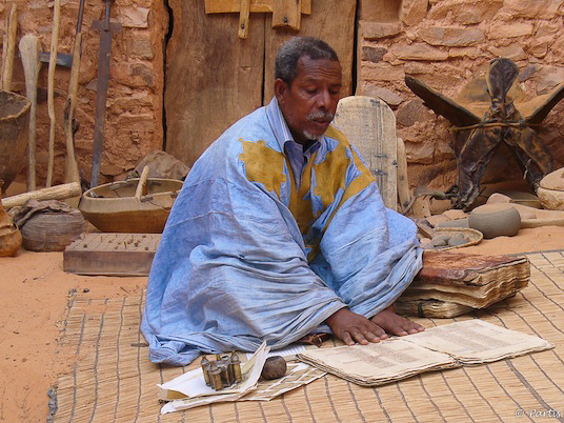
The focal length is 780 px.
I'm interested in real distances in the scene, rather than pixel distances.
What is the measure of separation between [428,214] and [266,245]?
2932 millimetres

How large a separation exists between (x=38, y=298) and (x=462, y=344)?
2184mm

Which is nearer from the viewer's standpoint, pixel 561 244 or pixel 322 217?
pixel 322 217

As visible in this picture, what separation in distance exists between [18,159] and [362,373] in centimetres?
360

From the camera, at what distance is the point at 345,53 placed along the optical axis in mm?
6139

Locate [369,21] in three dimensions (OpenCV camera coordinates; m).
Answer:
(0.66, -1.43, 5.89)

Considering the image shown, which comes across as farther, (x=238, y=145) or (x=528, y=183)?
(x=528, y=183)

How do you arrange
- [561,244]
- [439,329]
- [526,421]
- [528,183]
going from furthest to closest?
[528,183], [561,244], [439,329], [526,421]

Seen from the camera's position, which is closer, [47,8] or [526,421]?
[526,421]

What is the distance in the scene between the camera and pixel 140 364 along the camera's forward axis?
2.78 meters

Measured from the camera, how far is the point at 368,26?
581cm

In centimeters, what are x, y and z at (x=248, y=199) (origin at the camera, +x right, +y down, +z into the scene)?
(-12, -4, 282)

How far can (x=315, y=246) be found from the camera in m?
3.24

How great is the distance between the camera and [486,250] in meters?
4.38

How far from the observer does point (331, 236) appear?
3092 millimetres

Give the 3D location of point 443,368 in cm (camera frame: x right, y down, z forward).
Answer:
(50, 49, 245)

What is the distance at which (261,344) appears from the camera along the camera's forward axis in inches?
103

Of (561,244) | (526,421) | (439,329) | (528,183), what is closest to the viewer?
(526,421)

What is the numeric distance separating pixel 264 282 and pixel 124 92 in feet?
11.6

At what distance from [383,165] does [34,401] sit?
2533mm

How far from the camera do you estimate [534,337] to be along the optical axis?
8.72 ft

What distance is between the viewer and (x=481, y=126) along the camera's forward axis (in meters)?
5.46

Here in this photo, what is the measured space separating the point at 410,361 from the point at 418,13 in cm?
387
